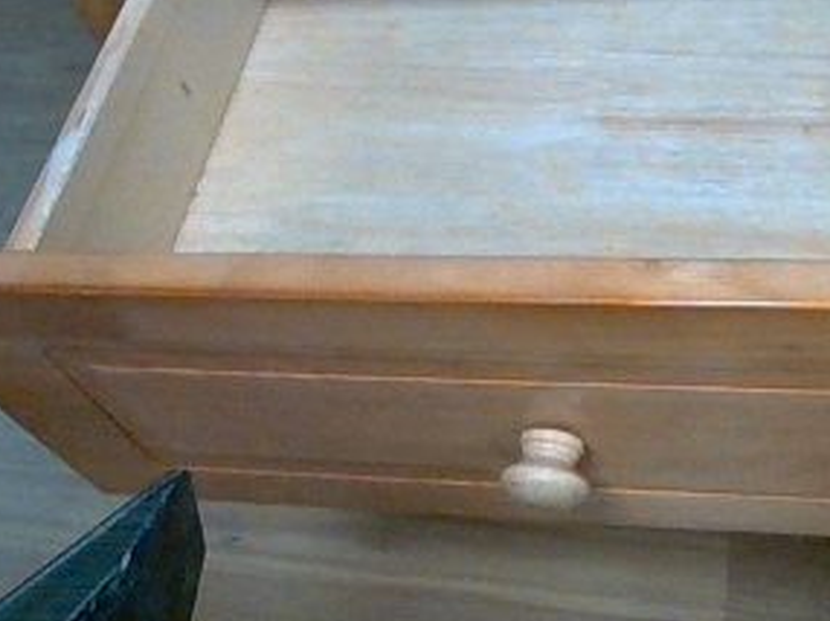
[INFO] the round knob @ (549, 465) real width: 2.1 centimeters
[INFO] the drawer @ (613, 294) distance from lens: 28.3 centimeters
